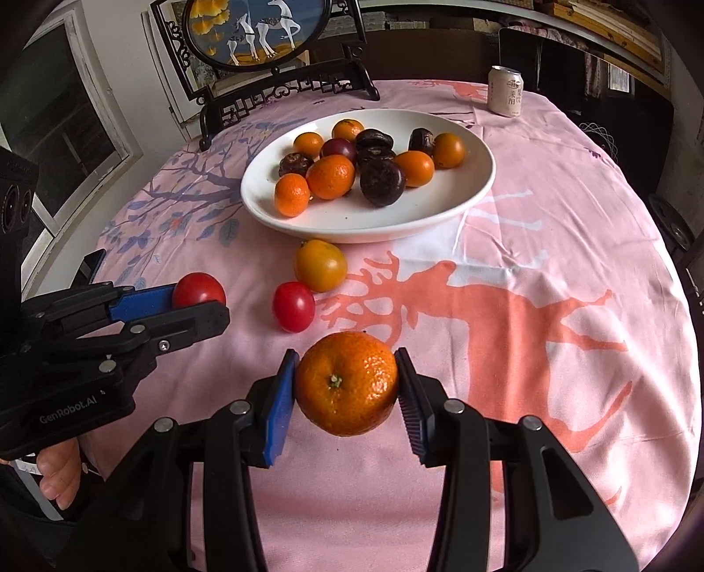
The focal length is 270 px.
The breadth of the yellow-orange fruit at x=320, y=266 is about 1.4 in.
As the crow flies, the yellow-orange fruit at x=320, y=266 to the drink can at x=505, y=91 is 17.3 in.
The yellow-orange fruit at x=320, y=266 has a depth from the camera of 6.9 in.
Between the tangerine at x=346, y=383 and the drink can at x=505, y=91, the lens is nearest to the tangerine.
